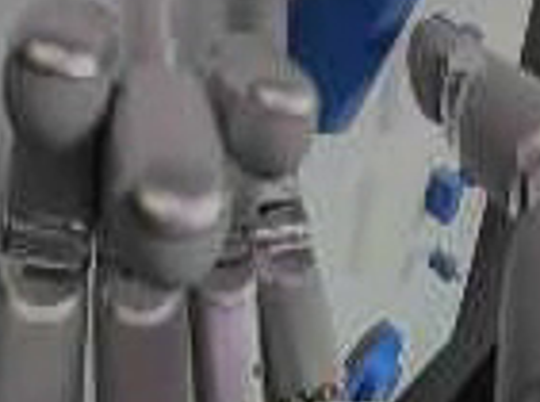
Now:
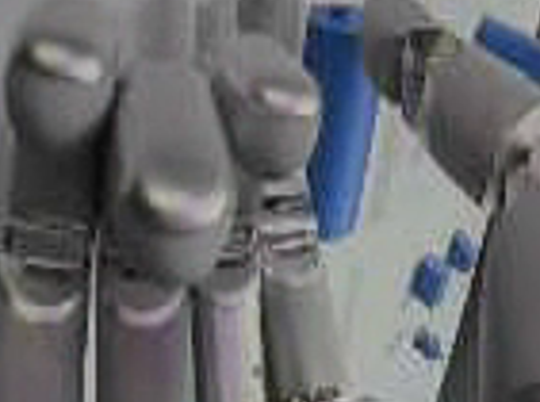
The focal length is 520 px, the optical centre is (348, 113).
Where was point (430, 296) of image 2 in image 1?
[445, 213]
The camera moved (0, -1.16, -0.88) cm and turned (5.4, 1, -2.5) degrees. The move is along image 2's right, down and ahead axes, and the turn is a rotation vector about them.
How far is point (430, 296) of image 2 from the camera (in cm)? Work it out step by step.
In image 1: (445, 213)
Lens distortion: too large to triangulate
Depth: about 29.7 cm
